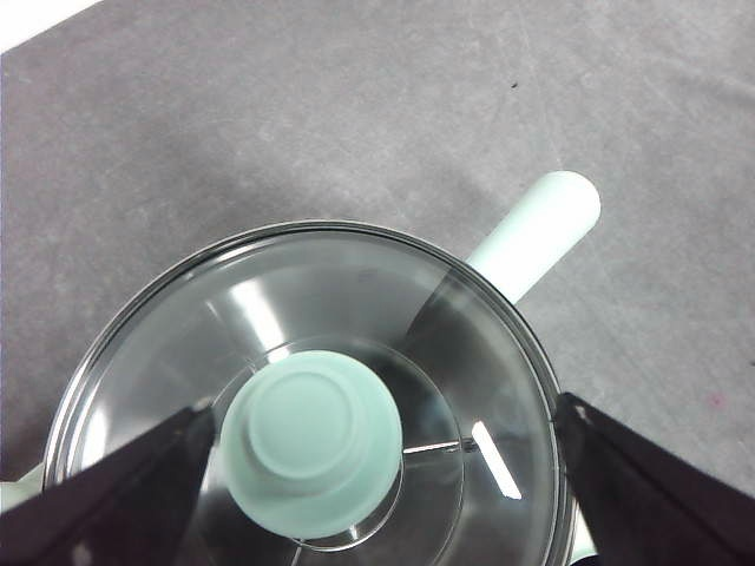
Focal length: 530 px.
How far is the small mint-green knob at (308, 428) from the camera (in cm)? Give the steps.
Physical size: about 4.5 cm
Opposite edges: (293, 355), (330, 534)
Size in pixels = sqrt((330 - 293)^2 + (534 - 355)^2) = 183 px
Depth = focal length * physical size / size in pixels = 530 * 4.5 / 183 = 13.0 cm
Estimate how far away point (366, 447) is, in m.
0.137
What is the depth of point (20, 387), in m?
0.311
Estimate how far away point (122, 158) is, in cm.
37.5
